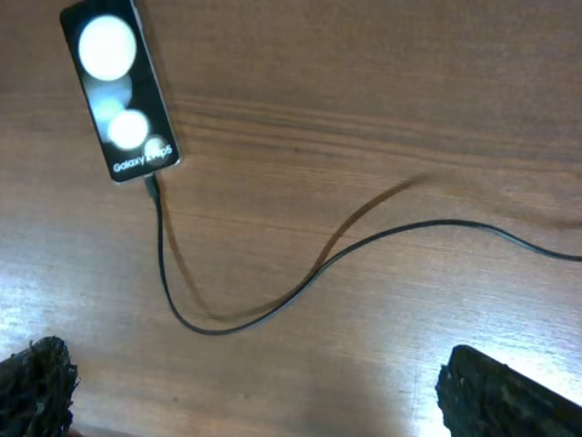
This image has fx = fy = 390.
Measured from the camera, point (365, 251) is 0.34 m away.
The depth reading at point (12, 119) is 0.36 m.
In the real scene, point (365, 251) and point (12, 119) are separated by 0.36 m, point to point.
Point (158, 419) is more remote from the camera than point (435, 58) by 0.06 m.
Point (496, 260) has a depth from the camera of 0.34 m.
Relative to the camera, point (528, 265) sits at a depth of 0.33 m.
